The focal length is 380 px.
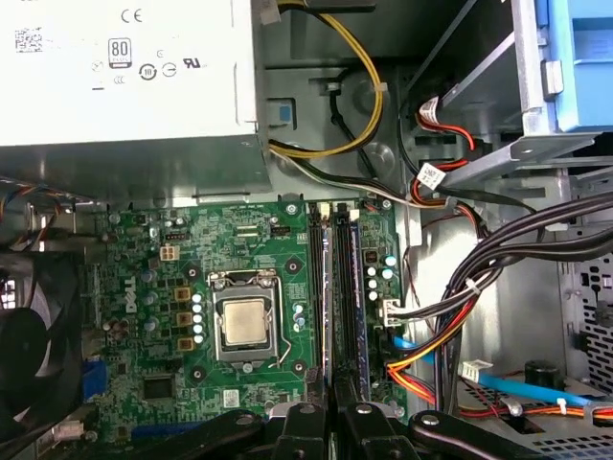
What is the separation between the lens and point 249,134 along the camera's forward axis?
0.485ft

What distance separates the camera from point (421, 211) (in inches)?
11.95

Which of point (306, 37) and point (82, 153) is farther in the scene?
point (306, 37)

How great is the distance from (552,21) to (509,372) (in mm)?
262

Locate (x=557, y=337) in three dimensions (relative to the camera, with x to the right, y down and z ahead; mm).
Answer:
(209, 85, 311)

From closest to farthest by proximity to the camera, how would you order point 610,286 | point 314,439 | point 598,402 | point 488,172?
point 314,439, point 488,172, point 598,402, point 610,286

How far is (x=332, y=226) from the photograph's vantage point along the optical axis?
0.939 ft

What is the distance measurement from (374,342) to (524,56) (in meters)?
0.21

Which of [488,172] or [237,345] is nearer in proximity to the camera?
[488,172]

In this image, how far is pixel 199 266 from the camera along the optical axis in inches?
11.16

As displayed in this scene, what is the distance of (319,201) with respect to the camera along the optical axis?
290mm

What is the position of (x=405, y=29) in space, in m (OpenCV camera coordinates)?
(0.067, -0.137, 0.250)

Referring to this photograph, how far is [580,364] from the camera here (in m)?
0.30

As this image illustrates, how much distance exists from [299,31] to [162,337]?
0.776ft

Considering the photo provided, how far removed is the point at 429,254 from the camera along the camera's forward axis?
307mm

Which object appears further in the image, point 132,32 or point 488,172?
point 488,172

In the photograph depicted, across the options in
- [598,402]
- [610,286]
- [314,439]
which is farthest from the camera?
[610,286]

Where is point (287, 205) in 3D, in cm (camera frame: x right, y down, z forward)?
(-1.3, -2.2, 28.8)

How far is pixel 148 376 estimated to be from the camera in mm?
278

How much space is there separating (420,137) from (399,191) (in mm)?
45

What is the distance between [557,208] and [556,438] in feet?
0.43

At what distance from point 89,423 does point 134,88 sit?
0.24 metres

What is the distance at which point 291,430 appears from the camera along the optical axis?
91mm
